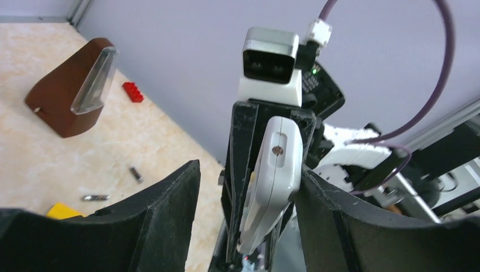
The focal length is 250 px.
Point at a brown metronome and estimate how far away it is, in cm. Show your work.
Position in the image: (65, 97)
Edge pixels: (44, 121), (115, 63)
Span in the image = √((115 − 44)² + (121 − 63)²) = 92 px
Real span ≈ 18.1 cm
Distance from the camera = focal length × real span / span in the image = 250 × 18.1 / 92 = 49.2 cm
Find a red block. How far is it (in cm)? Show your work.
Position in the image: (131, 88)
Edge pixels: (127, 82), (140, 102)
Span in the image = √((140 − 127)² + (102 − 82)²) = 24 px
Real span ≈ 7.0 cm
Distance from the camera = focal length × real span / span in the image = 250 × 7.0 / 24 = 72.9 cm
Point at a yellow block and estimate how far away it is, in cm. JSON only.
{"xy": [60, 212], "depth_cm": 38.8}
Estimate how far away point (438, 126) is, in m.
0.754
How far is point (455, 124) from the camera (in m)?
0.742
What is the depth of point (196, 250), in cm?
55.0
